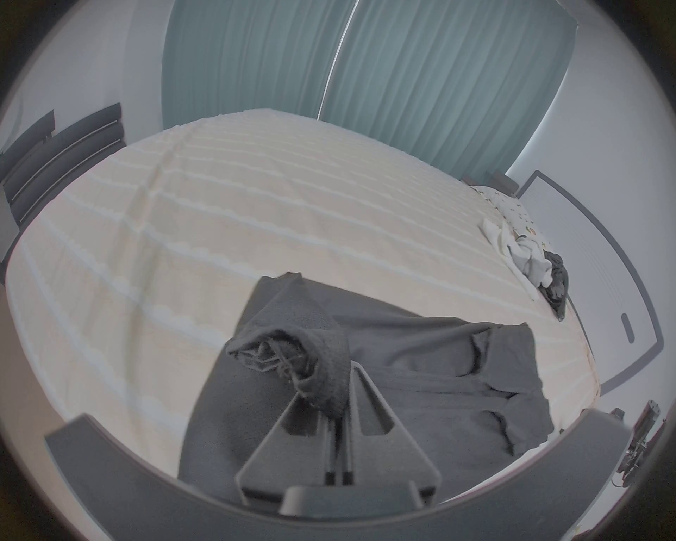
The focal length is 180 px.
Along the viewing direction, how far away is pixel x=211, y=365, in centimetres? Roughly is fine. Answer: approximately 12 cm
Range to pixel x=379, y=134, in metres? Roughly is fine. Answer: approximately 1.19 m
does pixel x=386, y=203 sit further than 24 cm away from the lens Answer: yes
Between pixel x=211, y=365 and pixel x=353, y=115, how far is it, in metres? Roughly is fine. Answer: approximately 1.62 m
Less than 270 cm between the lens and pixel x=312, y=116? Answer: yes
